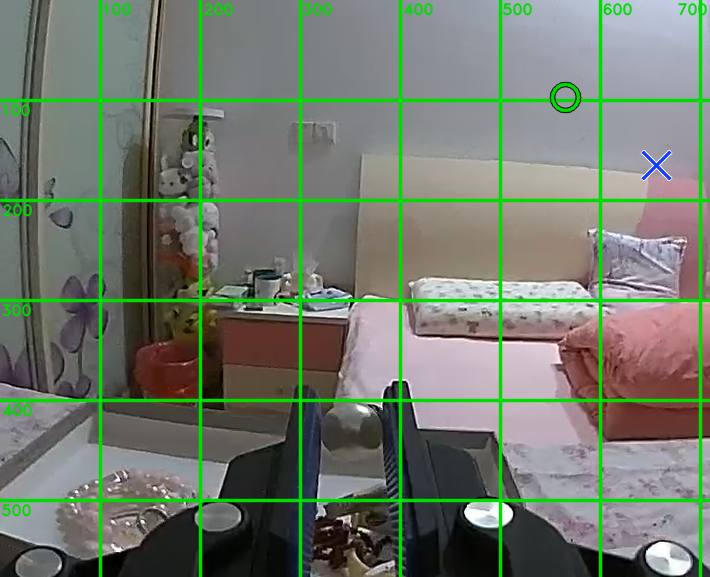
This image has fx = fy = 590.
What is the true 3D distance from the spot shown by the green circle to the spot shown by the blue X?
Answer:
approx. 50 cm
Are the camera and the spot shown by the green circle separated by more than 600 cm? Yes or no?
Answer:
no
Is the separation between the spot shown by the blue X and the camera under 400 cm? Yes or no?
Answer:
yes
